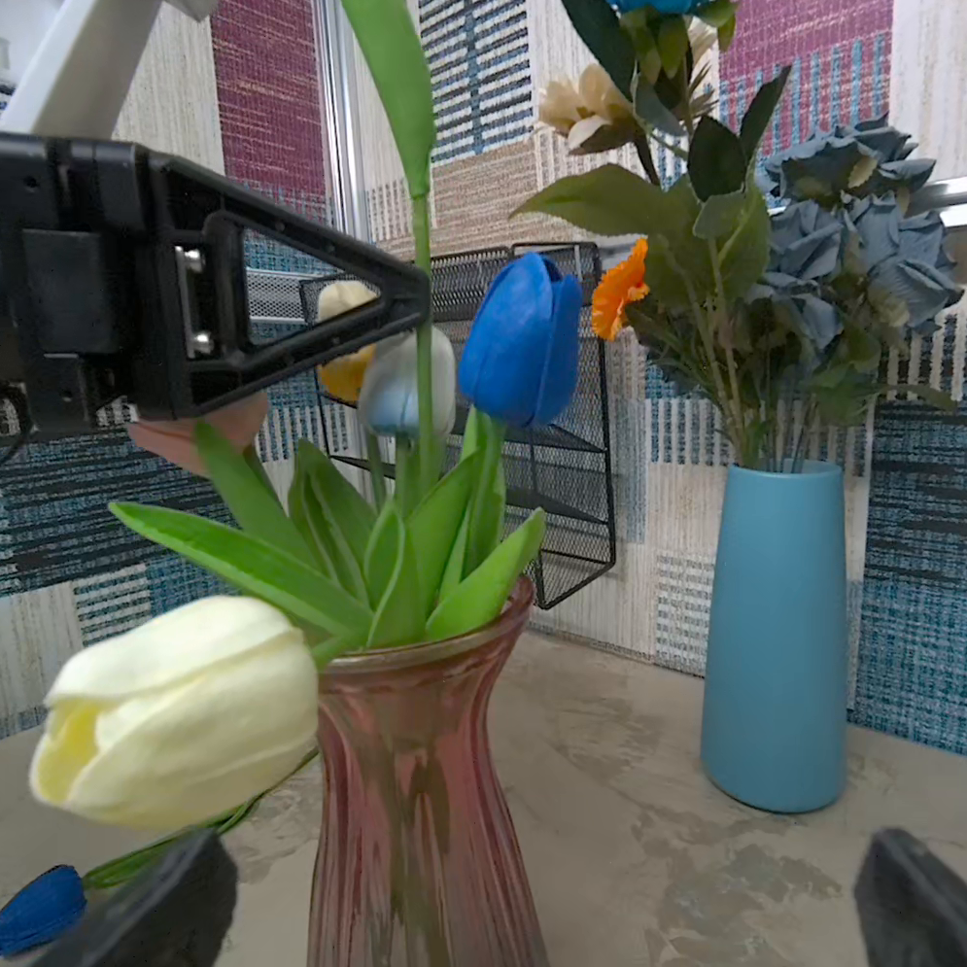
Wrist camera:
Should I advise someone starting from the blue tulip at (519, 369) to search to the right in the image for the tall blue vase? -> yes
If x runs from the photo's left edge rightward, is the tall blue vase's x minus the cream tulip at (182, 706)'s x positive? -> yes
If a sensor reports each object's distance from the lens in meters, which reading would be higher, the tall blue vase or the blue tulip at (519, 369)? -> the tall blue vase
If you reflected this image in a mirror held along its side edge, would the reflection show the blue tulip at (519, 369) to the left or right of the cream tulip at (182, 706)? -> left
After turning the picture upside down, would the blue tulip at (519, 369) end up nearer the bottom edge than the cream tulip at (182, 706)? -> yes
